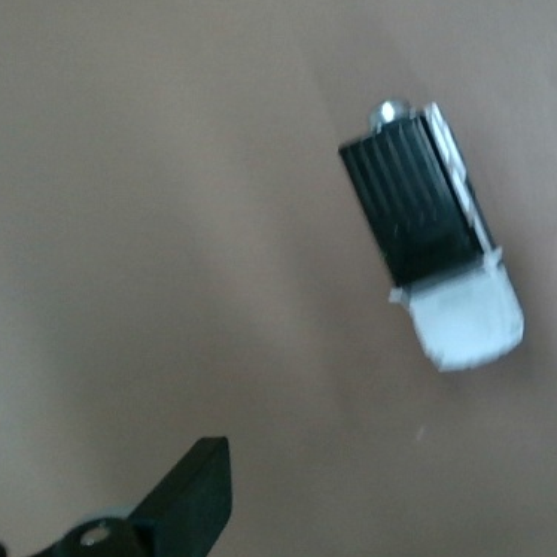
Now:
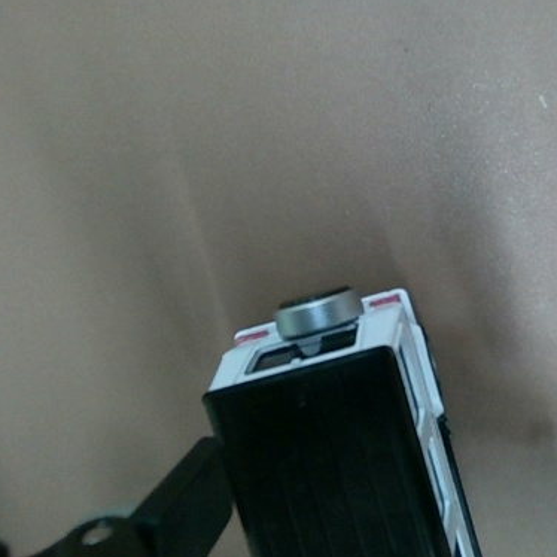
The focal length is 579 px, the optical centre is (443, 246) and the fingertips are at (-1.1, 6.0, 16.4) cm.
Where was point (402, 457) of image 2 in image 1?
[438, 165]
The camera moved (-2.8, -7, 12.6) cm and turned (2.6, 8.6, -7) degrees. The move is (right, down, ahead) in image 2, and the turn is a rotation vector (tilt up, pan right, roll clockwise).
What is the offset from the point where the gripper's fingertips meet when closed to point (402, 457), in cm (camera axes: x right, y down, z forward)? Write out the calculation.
Match in image 1: (438, 165)
Lens distortion: small
Without the rotation = (438, 165) rotated by (-2.6, -8.6, 7) degrees = (359, 186)
Disparity in y = 186 - 457 = -271 px
Pixels from centre = 186 - 246 = -60 px
Depth = (focal length * move down - pixels from centre * move ahead) / disparity = (579 * (-7) - (-60) * 12.6) / (-271) = (-4053 - (-756)) / (-271) = -3297 / (-271) = 12.2 cm
Right of the camera = (x - centre x) * depth / focal length = (402 - 443) * 12.2 / 579 = -0.9 cm
Down from the camera = (y - centre y) * depth / focal length = (457 - 246) * 12.2 / 579 = 4.4 cm
Offset = (right, down, depth) - fingertips = (-0.9, 4.4, 12.2) - (-1.1, 6.0, 16.4) = (0.2, -1.6, -4.2) cm
Between the fingers? no
